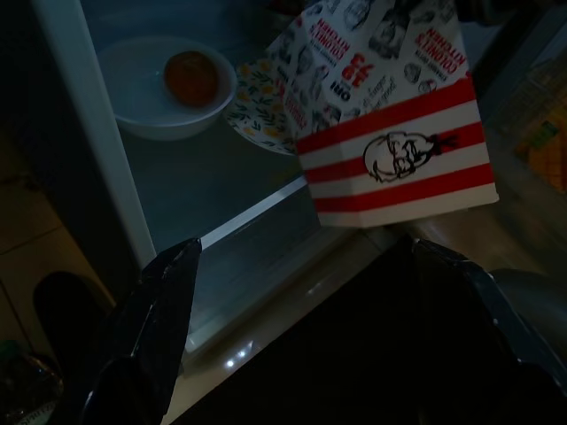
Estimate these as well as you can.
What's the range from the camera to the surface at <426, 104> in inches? Looks like 10.5 inches.
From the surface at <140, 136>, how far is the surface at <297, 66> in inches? It's about 7.6 inches.
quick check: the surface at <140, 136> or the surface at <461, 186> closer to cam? The surface at <461, 186> is in front.
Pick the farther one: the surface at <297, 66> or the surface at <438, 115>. That's the surface at <297, 66>.
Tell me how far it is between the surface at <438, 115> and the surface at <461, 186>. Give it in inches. It comes to 2.3 inches.
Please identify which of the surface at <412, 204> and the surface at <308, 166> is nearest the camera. the surface at <412, 204>
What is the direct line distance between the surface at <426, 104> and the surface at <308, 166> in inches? roughly 4.8 inches
